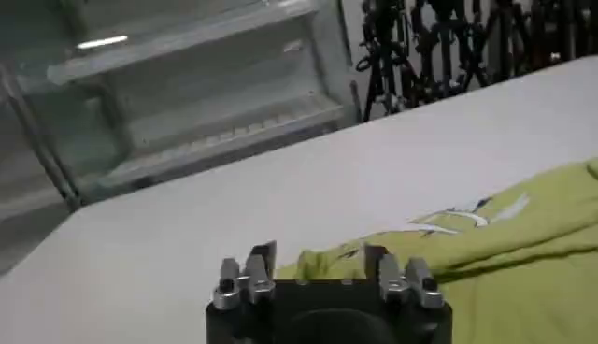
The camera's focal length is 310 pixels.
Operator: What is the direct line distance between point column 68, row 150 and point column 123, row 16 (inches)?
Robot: Roughly 24.7 in.
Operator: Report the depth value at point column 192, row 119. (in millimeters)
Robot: The depth is 1403 mm.
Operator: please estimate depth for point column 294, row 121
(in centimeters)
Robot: That's 109.4 cm.
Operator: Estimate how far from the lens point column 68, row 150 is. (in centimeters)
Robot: Looks like 97.8 cm.
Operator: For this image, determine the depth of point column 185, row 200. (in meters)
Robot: I'd say 0.541 m.
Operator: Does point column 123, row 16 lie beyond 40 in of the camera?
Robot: Yep
